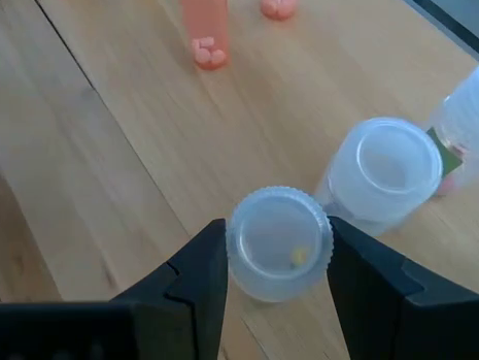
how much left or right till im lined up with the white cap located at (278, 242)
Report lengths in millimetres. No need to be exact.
left: 1 mm
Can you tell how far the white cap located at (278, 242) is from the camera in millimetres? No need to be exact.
98 mm
